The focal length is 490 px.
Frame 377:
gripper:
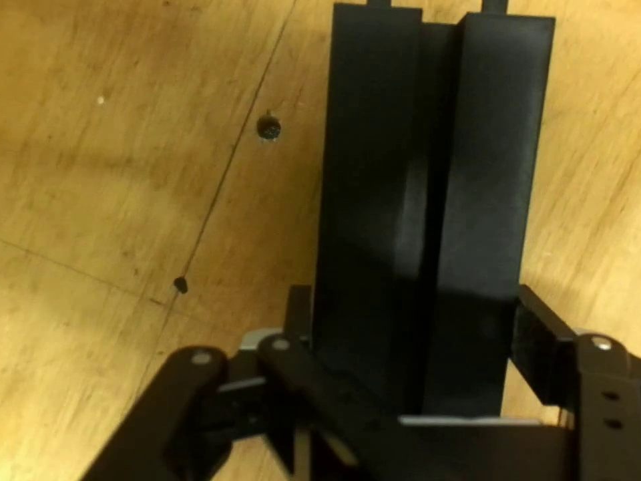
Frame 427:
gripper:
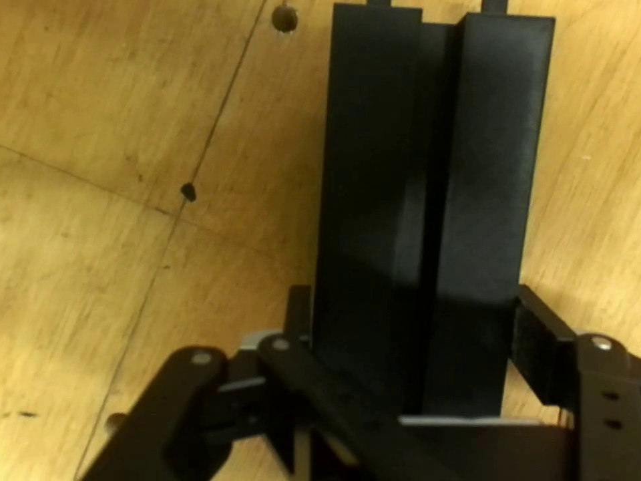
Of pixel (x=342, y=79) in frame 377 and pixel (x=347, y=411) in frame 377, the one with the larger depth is pixel (x=342, y=79) in frame 377.
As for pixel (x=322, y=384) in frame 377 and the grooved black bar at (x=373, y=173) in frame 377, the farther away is the grooved black bar at (x=373, y=173) in frame 377.
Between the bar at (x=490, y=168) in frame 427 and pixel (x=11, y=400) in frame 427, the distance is 0.186 m.
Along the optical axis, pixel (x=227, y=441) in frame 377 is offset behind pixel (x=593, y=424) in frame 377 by 0.030 m.
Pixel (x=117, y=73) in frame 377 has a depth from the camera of 0.187 m.
